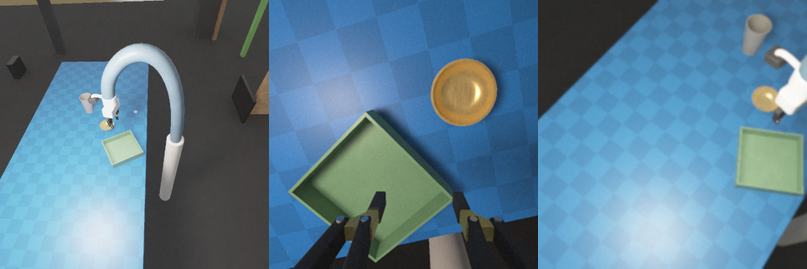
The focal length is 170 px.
Work out how far the bowl @ 464,92 is from the camera's viewpoint. In centimetres, please. A rough figure will do.
Answer: 23 cm
Estimate depth: the tray @ 372,173. In centimetres, please. A rough figure will do.
Answer: 27 cm
What's the camera depth reading for the point at 279,33 (centimetres)? A rough figure will do.
Answer: 24 cm
